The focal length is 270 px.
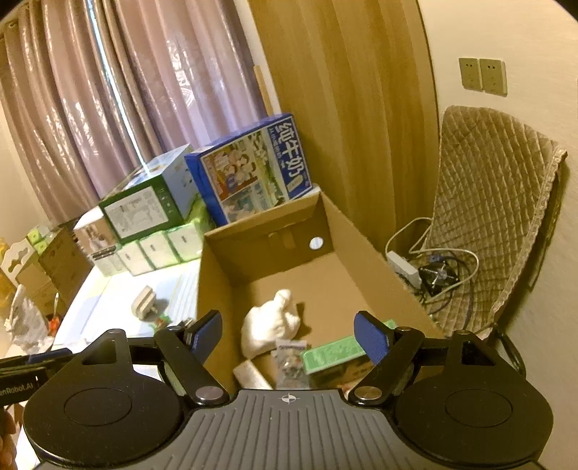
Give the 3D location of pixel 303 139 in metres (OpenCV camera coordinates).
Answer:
(0.044, -0.312, 0.721)

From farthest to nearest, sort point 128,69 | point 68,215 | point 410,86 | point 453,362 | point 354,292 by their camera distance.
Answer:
point 68,215 > point 128,69 > point 410,86 > point 354,292 > point 453,362

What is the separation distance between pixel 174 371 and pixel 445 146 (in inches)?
32.68

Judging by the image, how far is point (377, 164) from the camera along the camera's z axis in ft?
2.593

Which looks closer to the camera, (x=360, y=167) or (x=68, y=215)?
(x=360, y=167)

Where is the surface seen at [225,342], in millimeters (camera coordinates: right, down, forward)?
(-84, 123, 342)

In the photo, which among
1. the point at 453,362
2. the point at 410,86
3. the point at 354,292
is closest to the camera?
the point at 453,362

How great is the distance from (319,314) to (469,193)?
0.548 meters

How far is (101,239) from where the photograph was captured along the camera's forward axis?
611 mm

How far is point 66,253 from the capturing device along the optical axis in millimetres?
1151

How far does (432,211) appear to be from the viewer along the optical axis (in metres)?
0.919

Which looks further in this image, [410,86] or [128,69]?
[128,69]

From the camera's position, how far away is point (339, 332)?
376 mm

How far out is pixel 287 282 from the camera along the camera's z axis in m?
0.486

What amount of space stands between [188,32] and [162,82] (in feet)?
1.071

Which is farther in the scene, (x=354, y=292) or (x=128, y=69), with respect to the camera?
(x=128, y=69)

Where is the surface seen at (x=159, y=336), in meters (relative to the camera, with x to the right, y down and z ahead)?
(-0.046, 0.031, 0.085)

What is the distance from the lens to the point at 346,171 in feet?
2.593

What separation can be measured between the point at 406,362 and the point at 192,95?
156.5cm

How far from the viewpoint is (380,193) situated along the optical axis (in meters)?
0.849

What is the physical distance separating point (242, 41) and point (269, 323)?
1.440 m

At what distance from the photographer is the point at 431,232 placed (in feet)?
2.768

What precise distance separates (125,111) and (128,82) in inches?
6.96
